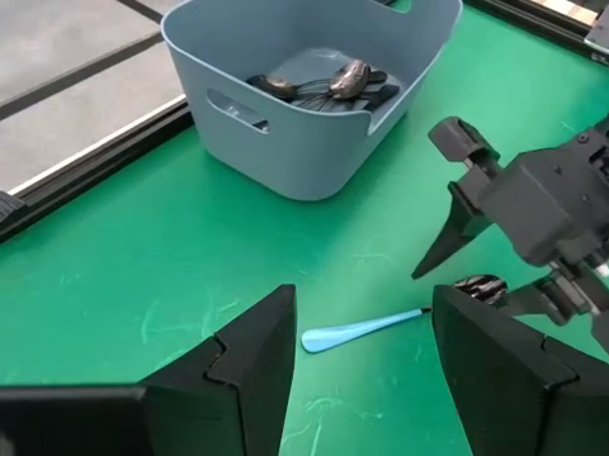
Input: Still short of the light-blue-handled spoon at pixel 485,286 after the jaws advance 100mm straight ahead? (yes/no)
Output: Yes
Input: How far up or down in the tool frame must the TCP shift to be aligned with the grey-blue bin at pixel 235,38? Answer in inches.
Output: The up/down move of the end effector in its own frame that lines it up with the grey-blue bin at pixel 235,38 is 3.8in up.
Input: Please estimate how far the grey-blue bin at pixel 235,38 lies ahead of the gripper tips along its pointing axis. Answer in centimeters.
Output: Measured along the approach axis, the fingertips are short of the grey-blue bin at pixel 235,38 by 34.6cm.
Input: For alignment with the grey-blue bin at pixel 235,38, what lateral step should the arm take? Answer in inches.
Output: The side-to-side move that centers the gripper on the grey-blue bin at pixel 235,38 is 4.0in left.
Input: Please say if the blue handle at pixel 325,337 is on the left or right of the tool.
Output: From the hand's current position, the blue handle at pixel 325,337 is to the left.
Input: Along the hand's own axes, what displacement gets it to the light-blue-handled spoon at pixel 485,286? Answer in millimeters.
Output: The fingertips will meet the light-blue-handled spoon at pixel 485,286 after a gripper-frame move of 115mm right, 98mm down and 197mm forward.
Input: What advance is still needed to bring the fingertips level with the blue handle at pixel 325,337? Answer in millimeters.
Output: Only counting the approach direction, the blue handle at pixel 325,337 is forward of the fingertip plane by 160mm.
